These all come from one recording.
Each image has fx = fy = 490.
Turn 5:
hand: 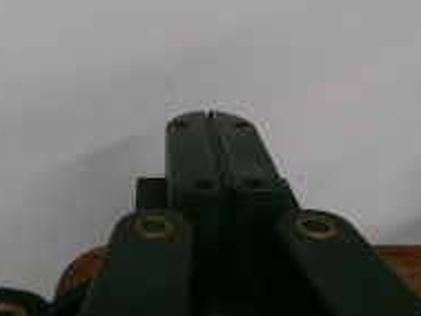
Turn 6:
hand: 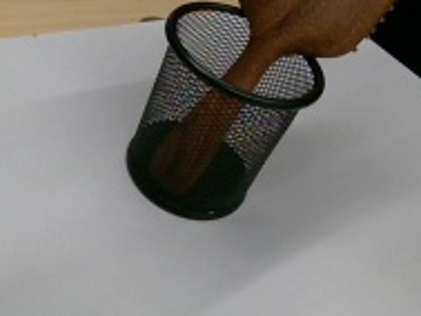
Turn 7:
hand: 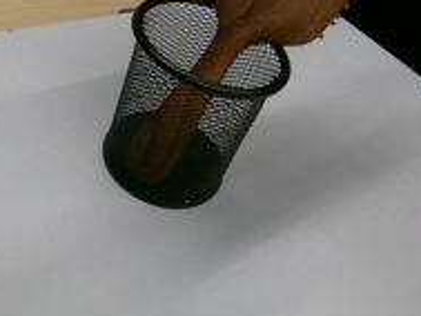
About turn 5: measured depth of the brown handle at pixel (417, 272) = 9.0 centimeters
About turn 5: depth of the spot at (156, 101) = 13.5 centimeters
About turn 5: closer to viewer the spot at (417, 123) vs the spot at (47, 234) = the spot at (47, 234)
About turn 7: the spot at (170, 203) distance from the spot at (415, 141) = 26.9 centimeters
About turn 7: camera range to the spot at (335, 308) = 29.3 centimeters
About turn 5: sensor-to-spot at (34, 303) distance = 6.0 centimeters
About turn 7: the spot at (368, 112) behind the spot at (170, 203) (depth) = 16.7 centimeters
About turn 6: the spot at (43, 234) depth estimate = 24.9 centimeters
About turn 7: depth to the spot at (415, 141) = 45.8 centimeters
